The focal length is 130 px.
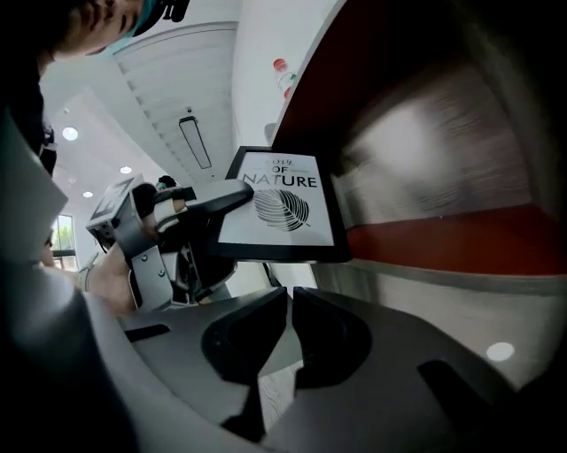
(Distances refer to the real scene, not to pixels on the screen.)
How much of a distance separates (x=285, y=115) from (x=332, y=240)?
18.2cm

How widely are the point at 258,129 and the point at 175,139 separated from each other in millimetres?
1964

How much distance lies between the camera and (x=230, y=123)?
171.7 cm

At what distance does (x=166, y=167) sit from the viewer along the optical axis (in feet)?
6.225

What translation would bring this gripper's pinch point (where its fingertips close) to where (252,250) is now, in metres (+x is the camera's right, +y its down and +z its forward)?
(-0.026, -0.025, 0.023)

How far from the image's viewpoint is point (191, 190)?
114 millimetres

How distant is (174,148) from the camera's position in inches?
67.42

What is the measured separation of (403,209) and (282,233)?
0.193 m

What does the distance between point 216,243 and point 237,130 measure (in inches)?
66.65

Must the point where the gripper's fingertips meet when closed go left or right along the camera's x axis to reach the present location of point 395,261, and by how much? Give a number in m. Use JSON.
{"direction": "right", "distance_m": 0.096}

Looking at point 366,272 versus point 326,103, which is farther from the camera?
point 366,272

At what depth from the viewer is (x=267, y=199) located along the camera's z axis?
6.31 inches

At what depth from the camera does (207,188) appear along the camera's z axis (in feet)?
0.406

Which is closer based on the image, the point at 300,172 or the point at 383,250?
the point at 383,250

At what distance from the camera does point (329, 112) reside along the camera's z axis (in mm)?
172

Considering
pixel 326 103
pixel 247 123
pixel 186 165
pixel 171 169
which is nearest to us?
pixel 326 103

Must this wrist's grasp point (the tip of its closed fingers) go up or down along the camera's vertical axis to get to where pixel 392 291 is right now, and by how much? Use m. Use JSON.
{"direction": "down", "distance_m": 0.089}

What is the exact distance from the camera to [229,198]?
0.437ft

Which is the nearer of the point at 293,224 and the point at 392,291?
the point at 293,224

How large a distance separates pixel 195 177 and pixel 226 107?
2058 millimetres

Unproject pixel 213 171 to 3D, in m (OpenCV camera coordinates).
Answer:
(-1.741, -1.261, 2.904)

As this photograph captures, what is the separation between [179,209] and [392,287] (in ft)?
1.194

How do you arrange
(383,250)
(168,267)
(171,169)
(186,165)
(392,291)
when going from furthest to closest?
(186,165) → (171,169) → (392,291) → (383,250) → (168,267)

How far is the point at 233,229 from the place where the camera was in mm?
137

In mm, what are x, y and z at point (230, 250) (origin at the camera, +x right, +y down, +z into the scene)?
(-55, 28, 127)

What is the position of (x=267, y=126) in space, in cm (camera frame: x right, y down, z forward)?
(-3.9, -20.4, 24.4)

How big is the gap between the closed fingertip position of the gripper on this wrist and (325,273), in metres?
0.169
